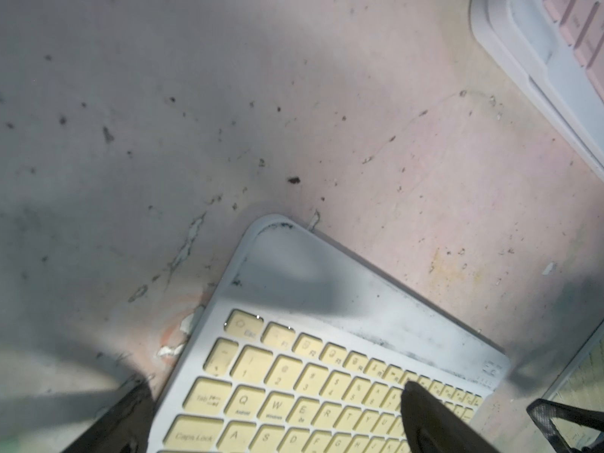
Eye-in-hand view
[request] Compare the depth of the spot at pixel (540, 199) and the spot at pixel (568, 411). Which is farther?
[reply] the spot at pixel (568, 411)
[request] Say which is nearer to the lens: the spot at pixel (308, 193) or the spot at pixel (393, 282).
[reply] the spot at pixel (308, 193)
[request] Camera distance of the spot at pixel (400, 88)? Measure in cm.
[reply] around 10.0cm
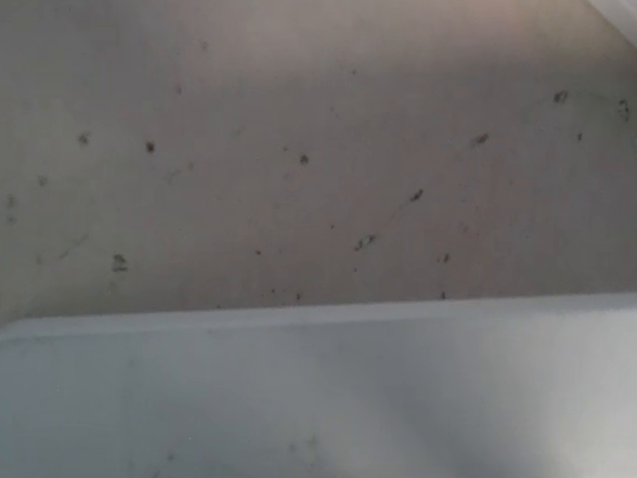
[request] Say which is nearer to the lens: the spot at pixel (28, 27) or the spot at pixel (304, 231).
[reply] the spot at pixel (28, 27)
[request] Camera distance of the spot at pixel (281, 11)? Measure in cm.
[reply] around 9.0cm
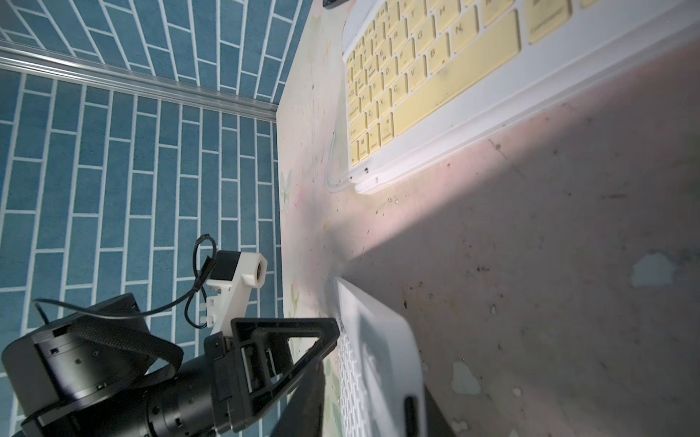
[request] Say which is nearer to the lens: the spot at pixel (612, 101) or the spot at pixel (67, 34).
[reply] the spot at pixel (612, 101)
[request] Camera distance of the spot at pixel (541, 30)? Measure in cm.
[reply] around 9.4cm
